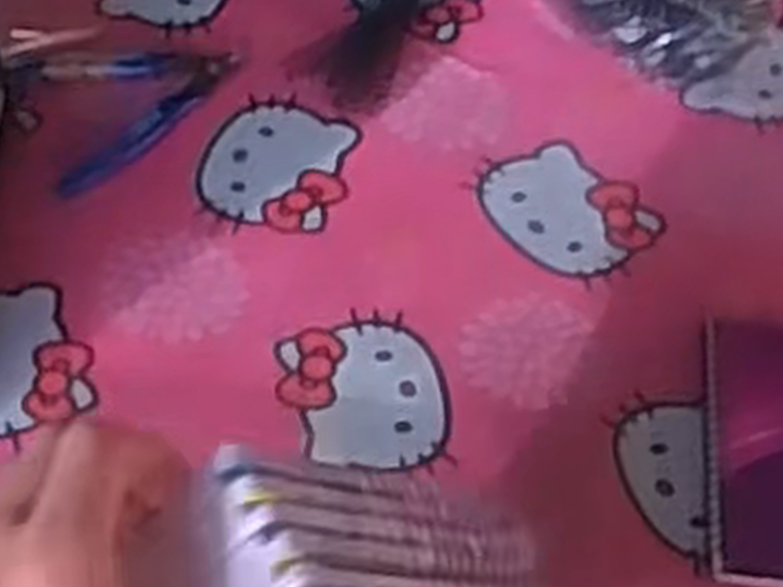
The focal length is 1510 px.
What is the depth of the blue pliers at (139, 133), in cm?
76.9
